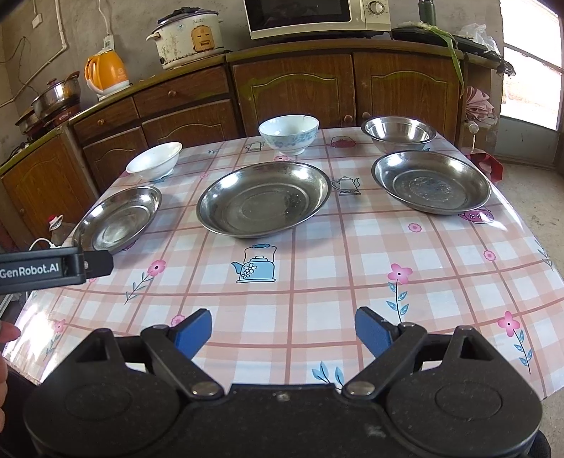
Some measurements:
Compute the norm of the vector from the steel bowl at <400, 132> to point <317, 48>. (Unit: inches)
15in.
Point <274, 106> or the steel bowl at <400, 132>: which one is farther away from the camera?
Point <274, 106>.
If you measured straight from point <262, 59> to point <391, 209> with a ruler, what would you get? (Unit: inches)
25in.
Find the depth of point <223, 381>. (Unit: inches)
9in.
